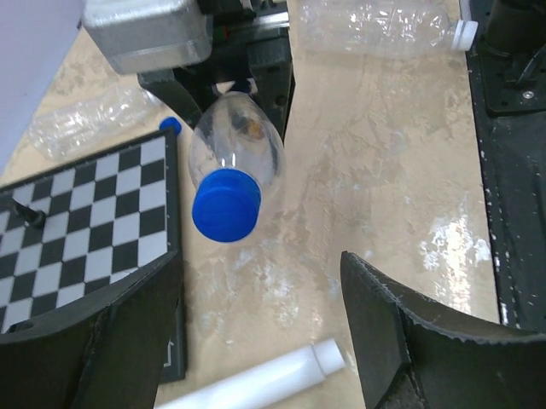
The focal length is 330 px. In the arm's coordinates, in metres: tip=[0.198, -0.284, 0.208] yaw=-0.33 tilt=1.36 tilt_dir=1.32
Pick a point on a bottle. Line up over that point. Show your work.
Bottle: pixel (387, 29)
Where the gripper would land: (333, 328)
Error right in the picture ≈ 0.103 m
Error up in the picture ≈ 0.332 m
Picture right, in the arm's axes = (cos(yaw), sin(yaw)) = (cos(-0.33), sin(-0.33)) = (0.946, -0.324)
Picture up, in the arm's axes = (-sin(yaw), cos(yaw)) = (0.324, 0.946)
Move = error right · picture right + error up · picture up = 0.103 · (0.946, -0.324) + 0.332 · (0.324, 0.946) = (0.205, 0.281) m
Goal = tip + move = (0.198, -0.284) + (0.205, 0.281) = (0.403, -0.003) m
Distance to move = √(0.205² + 0.281²) = 0.348 m
Lined up before moving (within 0.02 m)? 0.348 ≥ 0.02, so no
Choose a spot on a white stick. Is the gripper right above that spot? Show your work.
White stick: pixel (283, 377)
Where the gripper would land: (333, 328)
Error right in the picture ≈ -0.039 m
Error up in the picture ≈ -0.041 m
Picture right, in the arm's axes = (cos(yaw), sin(yaw)) = (cos(-0.33), sin(-0.33)) = (0.946, -0.324)
Picture up, in the arm's axes = (-sin(yaw), cos(yaw)) = (0.324, 0.946)
Move = error right · picture right + error up · picture up = -0.039 · (0.946, -0.324) + (-0.041) · (0.324, 0.946) = (-0.050, -0.026) m
Goal = tip + move = (0.198, -0.284) + (-0.050, -0.026) = (0.148, -0.310) m
Distance to move = √((-0.050)² + (-0.026)²) = 0.056 m
Lined up (within 0.02 m)? 0.056 ≥ 0.02, so no
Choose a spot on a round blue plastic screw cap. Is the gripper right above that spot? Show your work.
Round blue plastic screw cap: pixel (169, 121)
Where the gripper would land: (333, 328)
Error right in the picture ≈ -0.203 m
Error up in the picture ≈ 0.284 m
Picture right, in the arm's axes = (cos(yaw), sin(yaw)) = (cos(-0.33), sin(-0.33)) = (0.946, -0.324)
Picture up, in the arm's axes = (-sin(yaw), cos(yaw)) = (0.324, 0.946)
Move = error right · picture right + error up · picture up = -0.203 · (0.946, -0.324) + 0.284 · (0.324, 0.946) = (-0.100, 0.334) m
Goal = tip + move = (0.198, -0.284) + (-0.100, 0.334) = (0.098, 0.050) m
Distance to move = √((-0.100)² + 0.334²) = 0.349 m
Lined up (within 0.02 m)? 0.349 ≥ 0.02, so no
